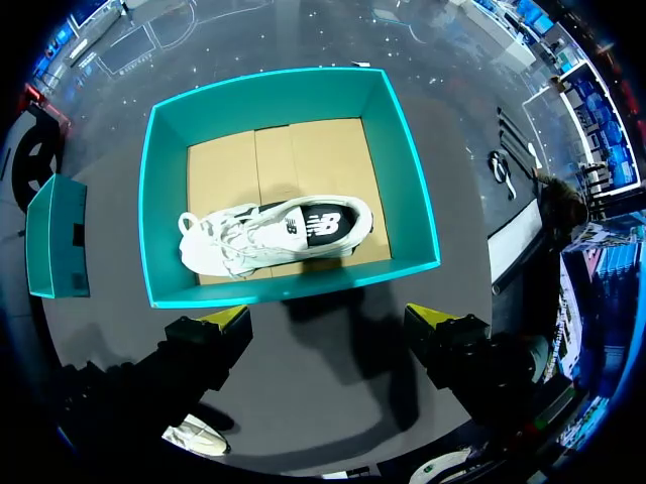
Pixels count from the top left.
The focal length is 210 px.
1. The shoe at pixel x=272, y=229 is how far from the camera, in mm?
Approximately 262 mm.
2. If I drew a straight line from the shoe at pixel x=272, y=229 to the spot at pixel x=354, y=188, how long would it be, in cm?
Approximately 18.1 cm.
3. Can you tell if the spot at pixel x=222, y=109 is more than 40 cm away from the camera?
No.
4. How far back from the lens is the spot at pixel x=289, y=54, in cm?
Approximately 110.5 cm.
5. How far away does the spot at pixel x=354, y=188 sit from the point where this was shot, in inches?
Approximately 14.8 in.
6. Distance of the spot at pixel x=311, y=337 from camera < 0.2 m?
No.
